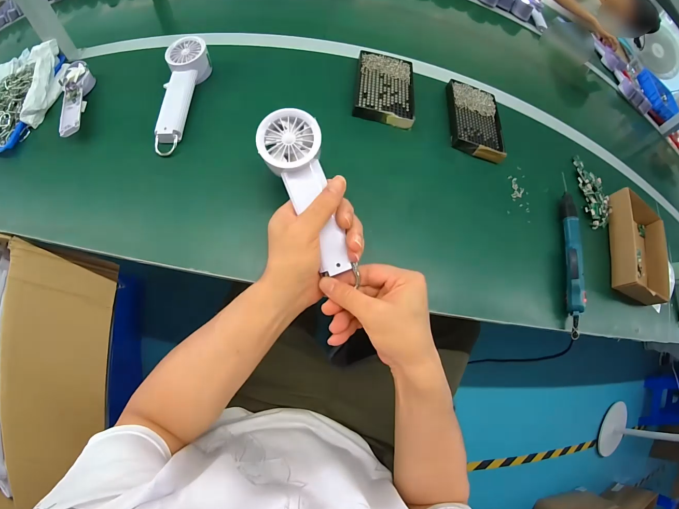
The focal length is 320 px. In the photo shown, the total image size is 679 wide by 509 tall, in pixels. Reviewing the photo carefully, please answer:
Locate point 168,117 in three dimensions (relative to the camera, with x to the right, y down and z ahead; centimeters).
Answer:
(-22.7, -19.2, 36.0)

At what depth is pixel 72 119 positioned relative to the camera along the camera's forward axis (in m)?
0.33

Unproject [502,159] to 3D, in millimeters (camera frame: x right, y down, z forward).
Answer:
(266, -153, 449)

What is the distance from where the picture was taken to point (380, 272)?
321mm

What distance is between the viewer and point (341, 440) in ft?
1.25

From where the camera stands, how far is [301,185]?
0.31 metres

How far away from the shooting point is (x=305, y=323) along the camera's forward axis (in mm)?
494

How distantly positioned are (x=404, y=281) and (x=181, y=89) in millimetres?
390

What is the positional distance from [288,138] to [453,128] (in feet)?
0.93

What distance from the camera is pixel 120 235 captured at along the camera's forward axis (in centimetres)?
35.5

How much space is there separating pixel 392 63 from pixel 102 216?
0.51 m

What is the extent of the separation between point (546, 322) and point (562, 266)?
0.10 meters

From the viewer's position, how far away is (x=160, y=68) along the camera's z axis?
40.1 cm

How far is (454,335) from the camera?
487 millimetres

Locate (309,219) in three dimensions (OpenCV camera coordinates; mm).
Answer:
(-27, -32, 288)

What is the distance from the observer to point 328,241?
31.3 cm
